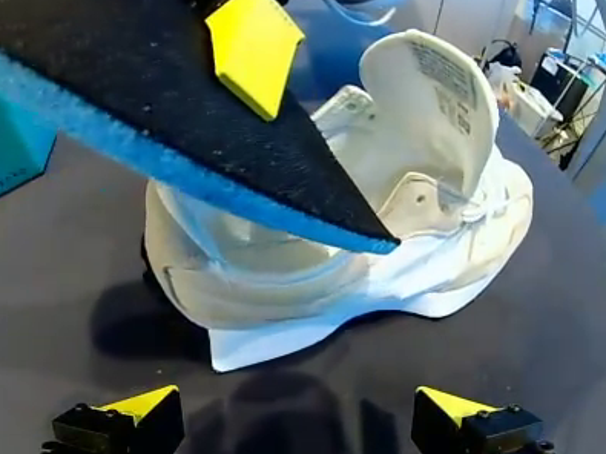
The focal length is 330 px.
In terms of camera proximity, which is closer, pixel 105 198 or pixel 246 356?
pixel 246 356

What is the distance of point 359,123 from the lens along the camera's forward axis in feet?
0.568

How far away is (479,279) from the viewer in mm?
198

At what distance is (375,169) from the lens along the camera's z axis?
19.4 centimetres

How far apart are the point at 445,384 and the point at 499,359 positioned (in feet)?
0.166

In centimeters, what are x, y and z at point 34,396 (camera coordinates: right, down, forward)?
(-20.3, 11.8, 15.5)

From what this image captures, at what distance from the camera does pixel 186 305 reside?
141 millimetres

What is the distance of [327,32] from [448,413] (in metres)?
0.646

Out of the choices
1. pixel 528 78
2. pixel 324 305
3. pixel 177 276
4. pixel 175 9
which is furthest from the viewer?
pixel 528 78

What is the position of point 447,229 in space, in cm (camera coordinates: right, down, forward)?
(6.8, 0.0, 14.4)

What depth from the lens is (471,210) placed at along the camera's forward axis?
0.146m

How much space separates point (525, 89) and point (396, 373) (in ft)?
7.968

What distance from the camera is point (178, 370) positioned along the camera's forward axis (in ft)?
0.597

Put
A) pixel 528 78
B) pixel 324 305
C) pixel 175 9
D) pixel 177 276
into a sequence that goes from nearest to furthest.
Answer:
pixel 175 9 < pixel 177 276 < pixel 324 305 < pixel 528 78

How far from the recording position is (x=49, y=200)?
274mm

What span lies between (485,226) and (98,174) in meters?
0.356

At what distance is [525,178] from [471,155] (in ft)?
0.465

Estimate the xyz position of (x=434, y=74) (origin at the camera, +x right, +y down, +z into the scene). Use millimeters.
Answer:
(54, -66, 118)

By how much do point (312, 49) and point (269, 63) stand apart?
0.482 m

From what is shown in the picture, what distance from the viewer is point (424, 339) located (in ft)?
0.659

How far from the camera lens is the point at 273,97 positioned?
0.261 ft

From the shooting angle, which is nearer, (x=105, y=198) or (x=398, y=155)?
(x=398, y=155)

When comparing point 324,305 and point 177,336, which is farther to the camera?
point 177,336
